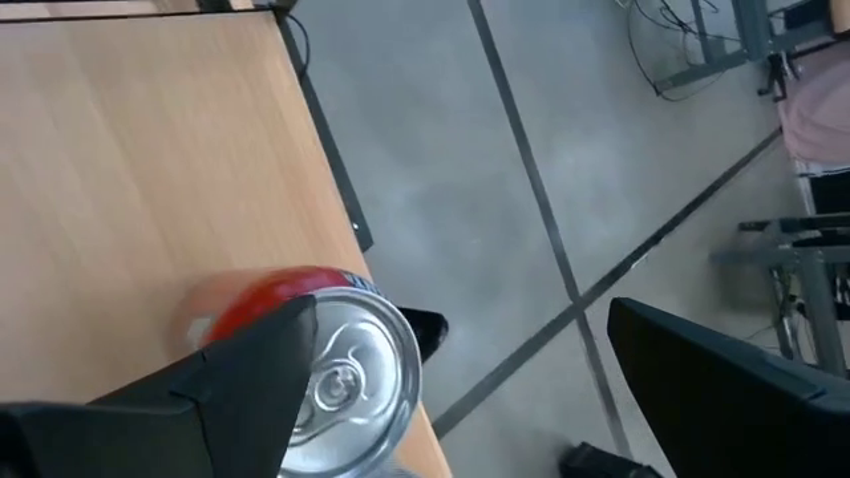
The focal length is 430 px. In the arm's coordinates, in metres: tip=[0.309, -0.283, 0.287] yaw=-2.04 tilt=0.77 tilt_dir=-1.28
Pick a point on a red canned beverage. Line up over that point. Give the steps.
Red canned beverage: at (361, 398)
Going straight down, the gripper lands at: (294, 304)
Error right in the image ≈ -0.015 m (measured parallel to the ground, though from here the point appears right of the landing spot)
Error up in the image ≈ -0.026 m
Image right, in the arm's axes = (cos(yaw), sin(yaw)) = (cos(-2.04), sin(-2.04)) = (-0.452, -0.892)
Image up, in the arm's axes = (-sin(yaw), cos(yaw)) = (0.892, -0.452)
Move = error right · image right + error up · image up = -0.015 · (-0.452, -0.892) + (-0.026) · (0.892, -0.452) = (-0.016, 0.025) m
New position = tip + move = (0.309, -0.283) + (-0.016, 0.025) = (0.293, -0.258) m
Length of the move = √((-0.016)² + 0.025²) = 0.030 m
Lined up before the move (within 0.02 m)? 0.030 ≥ 0.02, so no
